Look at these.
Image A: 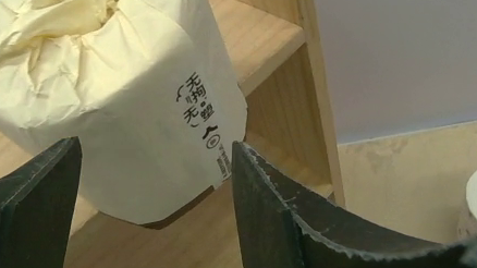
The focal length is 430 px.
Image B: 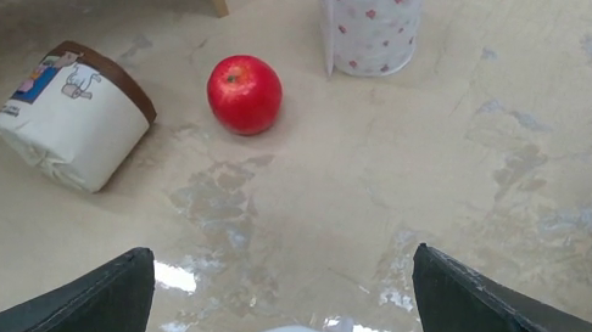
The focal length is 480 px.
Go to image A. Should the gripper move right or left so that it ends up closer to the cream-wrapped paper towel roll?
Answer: Left
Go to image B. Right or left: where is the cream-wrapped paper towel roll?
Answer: Left
